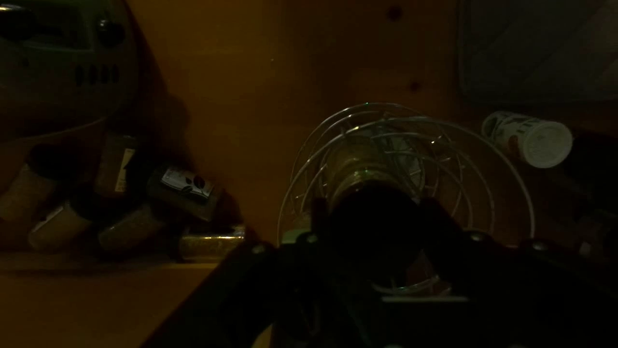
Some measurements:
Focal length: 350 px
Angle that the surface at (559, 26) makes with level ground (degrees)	1
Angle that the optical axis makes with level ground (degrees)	72
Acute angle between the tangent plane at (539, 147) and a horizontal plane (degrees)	3
